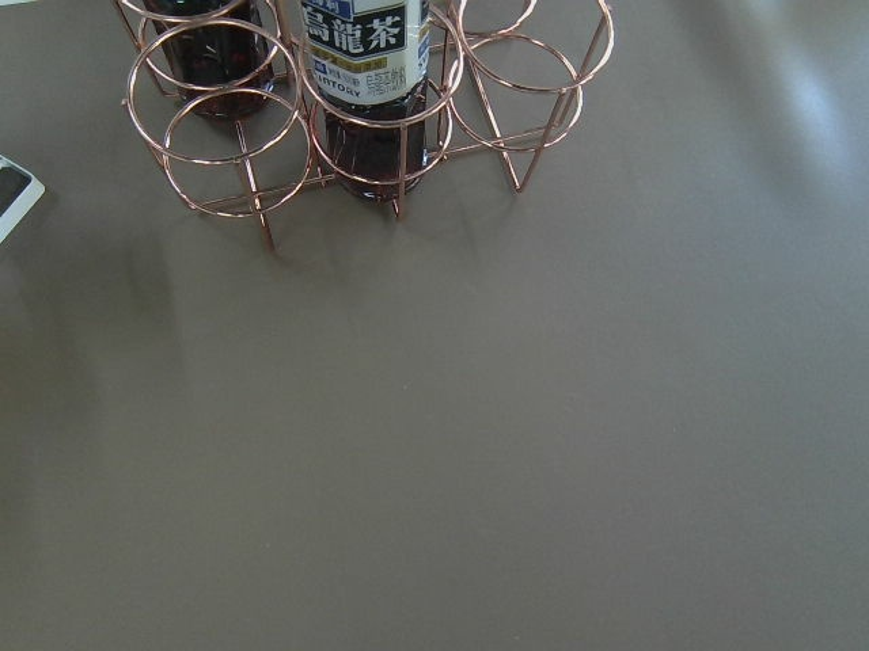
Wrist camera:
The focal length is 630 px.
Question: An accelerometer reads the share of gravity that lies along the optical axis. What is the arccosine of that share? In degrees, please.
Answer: Approximately 17°

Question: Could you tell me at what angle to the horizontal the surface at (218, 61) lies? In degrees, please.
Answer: Approximately 78°

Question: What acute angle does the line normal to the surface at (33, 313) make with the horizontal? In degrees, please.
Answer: Approximately 90°

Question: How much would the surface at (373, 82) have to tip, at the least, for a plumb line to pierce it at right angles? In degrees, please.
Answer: Approximately 84°

